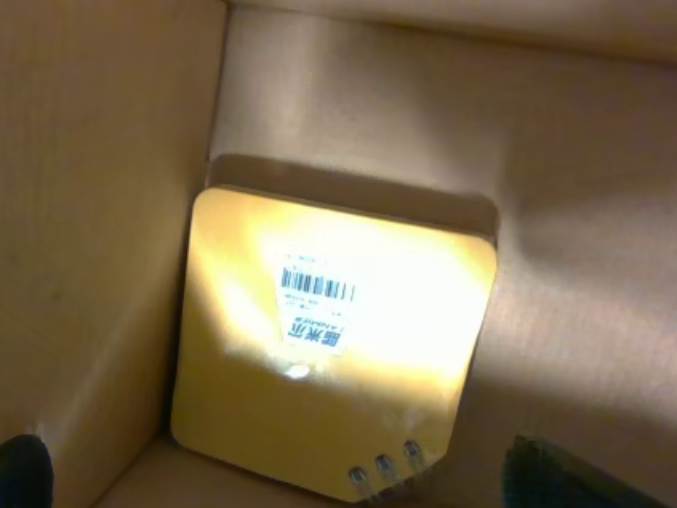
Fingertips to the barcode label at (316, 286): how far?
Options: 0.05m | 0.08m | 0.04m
0.05m
